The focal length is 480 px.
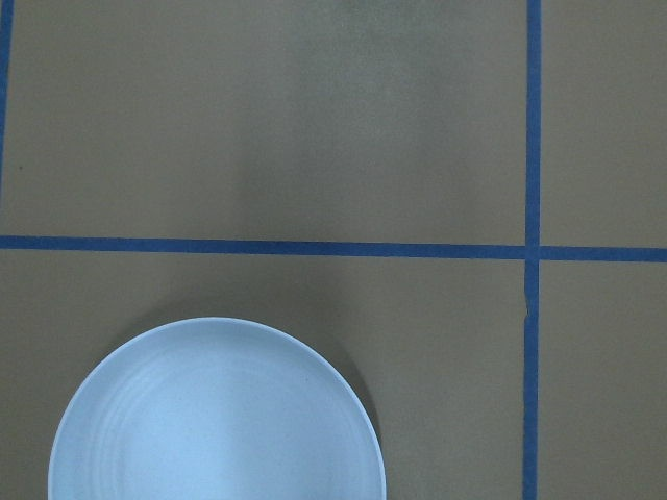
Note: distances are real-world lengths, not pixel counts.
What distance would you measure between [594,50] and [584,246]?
0.463 ft

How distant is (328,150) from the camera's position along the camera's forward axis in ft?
1.16

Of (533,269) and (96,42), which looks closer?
(533,269)

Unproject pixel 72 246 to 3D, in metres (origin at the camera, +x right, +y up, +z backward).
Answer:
(-0.196, 0.002, -0.359)

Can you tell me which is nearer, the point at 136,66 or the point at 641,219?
the point at 641,219

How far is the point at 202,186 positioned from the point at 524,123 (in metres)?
0.24

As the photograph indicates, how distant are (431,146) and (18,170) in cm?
31.0

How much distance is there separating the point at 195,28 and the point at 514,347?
1.083 ft

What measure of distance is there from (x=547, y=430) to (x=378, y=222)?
0.19 metres

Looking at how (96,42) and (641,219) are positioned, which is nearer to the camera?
(641,219)

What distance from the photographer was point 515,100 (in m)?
0.35

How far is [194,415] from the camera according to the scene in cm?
34.7

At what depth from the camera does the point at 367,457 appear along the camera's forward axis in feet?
1.06

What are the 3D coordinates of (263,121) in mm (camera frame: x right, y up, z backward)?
(-53, 94, -356)

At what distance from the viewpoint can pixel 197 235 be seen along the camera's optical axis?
35.6 centimetres

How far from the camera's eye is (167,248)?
14.03 inches

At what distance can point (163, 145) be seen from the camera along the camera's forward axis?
14.12 inches

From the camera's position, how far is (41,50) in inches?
14.40

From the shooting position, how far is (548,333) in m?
0.34

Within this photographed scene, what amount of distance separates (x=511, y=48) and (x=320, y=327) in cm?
24.5

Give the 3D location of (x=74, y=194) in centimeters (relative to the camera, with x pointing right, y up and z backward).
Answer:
(-19.5, 4.1, -36.1)
